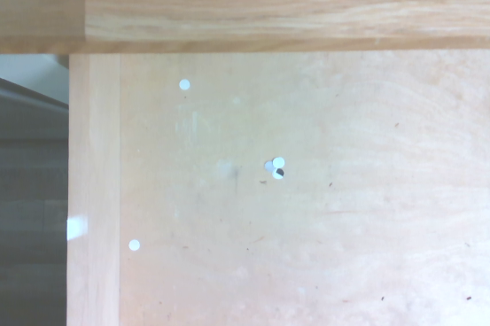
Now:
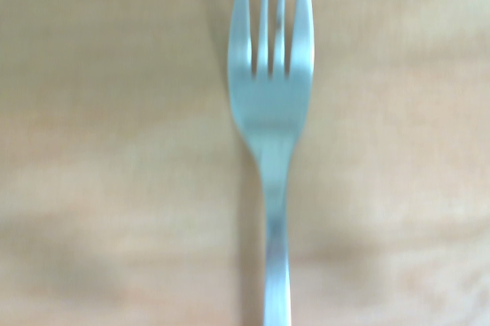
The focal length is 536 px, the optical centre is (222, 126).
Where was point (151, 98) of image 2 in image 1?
out of view
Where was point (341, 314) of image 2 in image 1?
out of view
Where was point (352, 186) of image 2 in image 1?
out of view
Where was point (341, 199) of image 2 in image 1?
out of view
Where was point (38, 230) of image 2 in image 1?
out of view
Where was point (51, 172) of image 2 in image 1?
out of view
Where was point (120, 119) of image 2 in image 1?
out of view
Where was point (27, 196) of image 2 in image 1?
out of view
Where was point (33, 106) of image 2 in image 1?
out of view
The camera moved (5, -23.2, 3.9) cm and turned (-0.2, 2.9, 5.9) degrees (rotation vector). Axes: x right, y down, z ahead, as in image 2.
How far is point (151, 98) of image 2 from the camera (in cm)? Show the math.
Same point in image 1: out of view, so can't triangulate
Depth ≈ 18.1 cm
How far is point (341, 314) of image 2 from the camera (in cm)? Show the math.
Same point in image 1: out of view, so can't triangulate
Depth ≈ 17.9 cm
